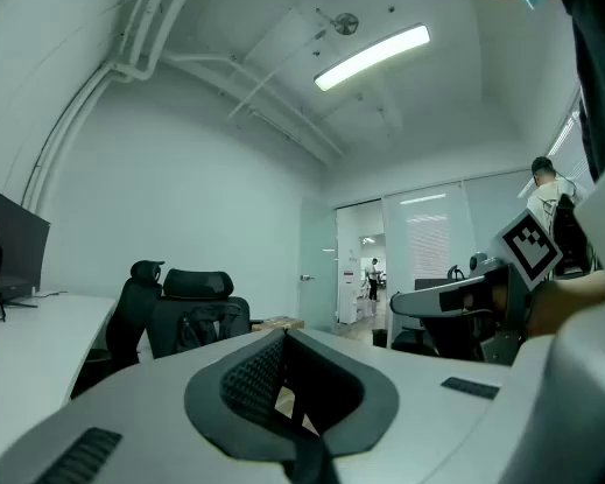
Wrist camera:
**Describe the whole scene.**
A dark gripper points out over white desks in a small office with pale walls, exposed ceiling pipes and a bright ceiling light. Black office chairs stand to the left, and a robotic device with a black-and-white square marker is on the right. Beyond it a person faces away, and another person is visible through an open doorway.

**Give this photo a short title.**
Gripper view of a small office

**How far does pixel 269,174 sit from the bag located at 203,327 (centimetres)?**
248 cm

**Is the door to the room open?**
Yes, it's open.

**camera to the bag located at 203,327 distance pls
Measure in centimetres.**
68 cm

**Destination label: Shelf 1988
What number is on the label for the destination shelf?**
1988

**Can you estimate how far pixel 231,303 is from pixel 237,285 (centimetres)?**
122 cm

